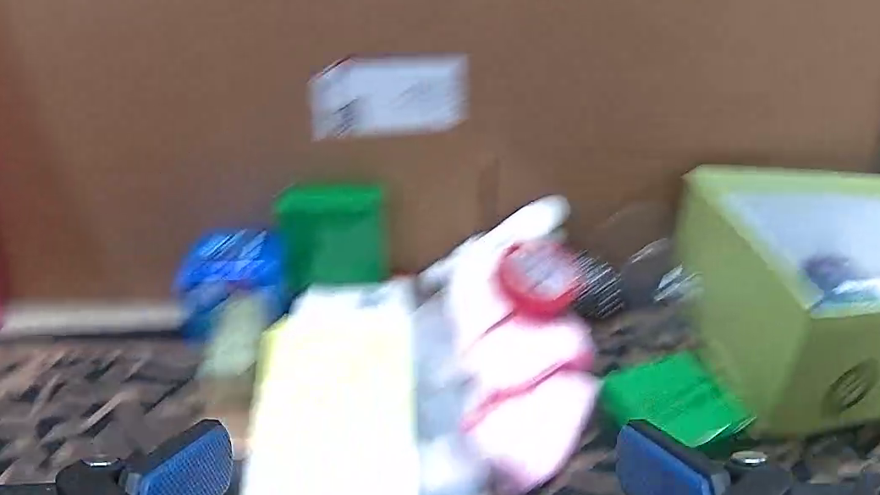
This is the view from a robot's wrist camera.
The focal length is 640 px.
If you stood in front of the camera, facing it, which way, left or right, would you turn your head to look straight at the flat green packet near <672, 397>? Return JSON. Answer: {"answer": "left"}
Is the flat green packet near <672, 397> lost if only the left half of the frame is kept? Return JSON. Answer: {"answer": "yes"}
